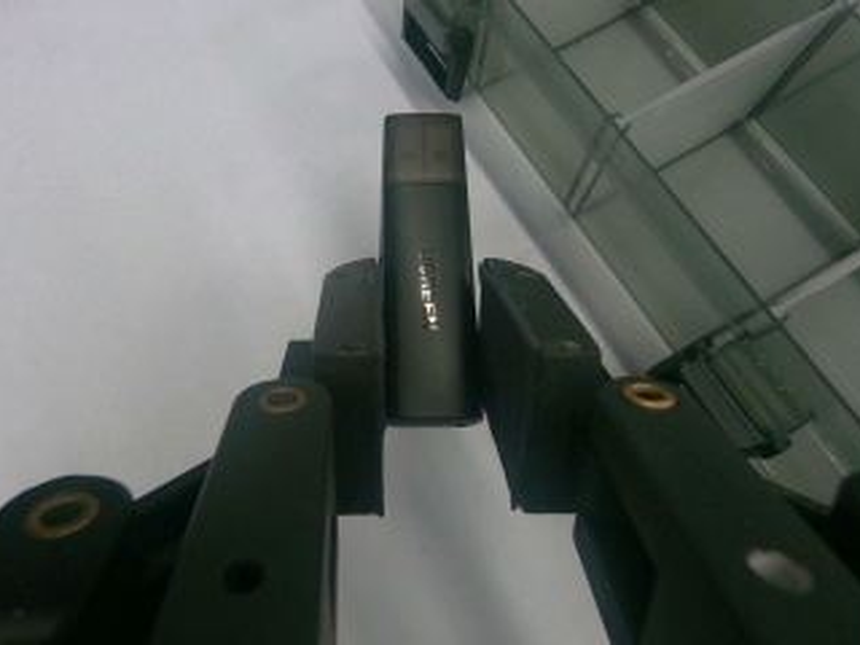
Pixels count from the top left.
Input: Confirm or deny: the dark USB stick is wider than 1.3 inches.
a. Yes
b. No
Output: b
